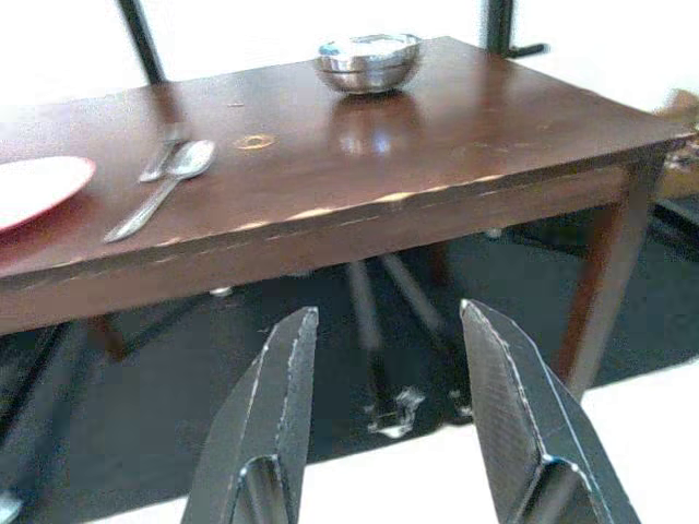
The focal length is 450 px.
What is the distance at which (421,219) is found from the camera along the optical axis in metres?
0.395

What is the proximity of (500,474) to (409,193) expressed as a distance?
1.038 ft

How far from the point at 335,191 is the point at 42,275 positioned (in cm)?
25.2

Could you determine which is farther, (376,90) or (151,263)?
(376,90)

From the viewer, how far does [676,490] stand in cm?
74.9

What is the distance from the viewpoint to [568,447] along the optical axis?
6.7 cm

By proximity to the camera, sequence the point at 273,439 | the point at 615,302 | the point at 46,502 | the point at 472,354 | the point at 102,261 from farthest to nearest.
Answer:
the point at 46,502 → the point at 615,302 → the point at 102,261 → the point at 472,354 → the point at 273,439

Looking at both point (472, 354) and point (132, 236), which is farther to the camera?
point (132, 236)

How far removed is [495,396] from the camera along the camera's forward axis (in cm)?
8.6

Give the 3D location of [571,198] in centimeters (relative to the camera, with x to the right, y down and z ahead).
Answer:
(20.6, -5.8, 41.7)

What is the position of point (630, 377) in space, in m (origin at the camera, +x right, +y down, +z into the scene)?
(0.583, 0.249, 0.925)

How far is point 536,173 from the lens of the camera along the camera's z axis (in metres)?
0.394

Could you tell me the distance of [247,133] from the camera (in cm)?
55.3

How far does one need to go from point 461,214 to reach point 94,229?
32.9 cm

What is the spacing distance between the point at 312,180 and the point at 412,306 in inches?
26.25

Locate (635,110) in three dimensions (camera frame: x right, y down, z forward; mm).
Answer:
(304, -161, 476)

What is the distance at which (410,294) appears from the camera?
103.7cm

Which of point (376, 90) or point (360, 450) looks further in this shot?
point (360, 450)

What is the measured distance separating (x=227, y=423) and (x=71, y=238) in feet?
1.257

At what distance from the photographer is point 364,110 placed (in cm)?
57.2

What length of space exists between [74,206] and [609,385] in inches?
39.26

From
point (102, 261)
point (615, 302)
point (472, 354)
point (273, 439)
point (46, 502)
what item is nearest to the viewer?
point (273, 439)

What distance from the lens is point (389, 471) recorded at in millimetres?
836
